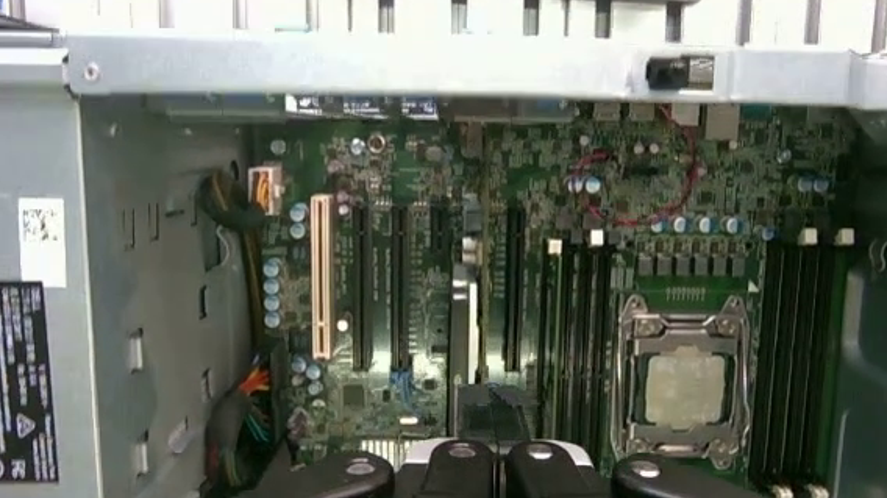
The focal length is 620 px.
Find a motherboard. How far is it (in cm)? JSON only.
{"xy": [620, 266], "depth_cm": 33.5}
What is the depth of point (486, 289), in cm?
32.8
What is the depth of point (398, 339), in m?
0.34
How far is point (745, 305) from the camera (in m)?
0.34
